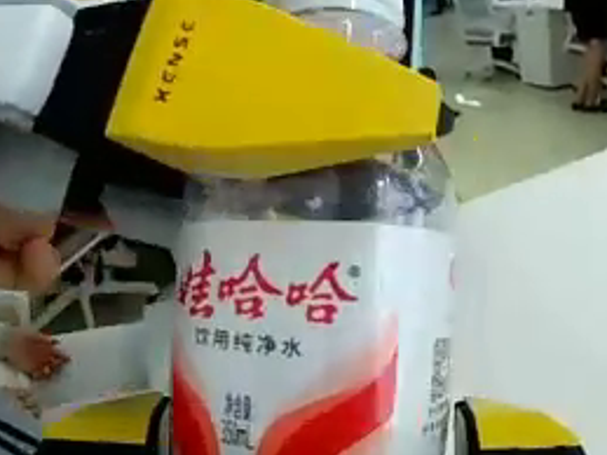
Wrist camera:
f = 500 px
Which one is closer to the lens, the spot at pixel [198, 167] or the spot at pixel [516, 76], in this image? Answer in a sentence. The nearer one is the spot at pixel [198, 167].
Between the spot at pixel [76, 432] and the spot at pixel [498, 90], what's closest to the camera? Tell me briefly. Closer: the spot at pixel [76, 432]
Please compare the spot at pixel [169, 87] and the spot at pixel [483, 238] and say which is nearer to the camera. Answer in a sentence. The spot at pixel [169, 87] is in front.
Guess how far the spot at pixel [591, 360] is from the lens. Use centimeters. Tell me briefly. Roughly 31.7 centimetres from the viewpoint.
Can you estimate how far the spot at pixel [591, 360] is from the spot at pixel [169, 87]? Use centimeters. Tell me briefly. 36.4 centimetres or so.
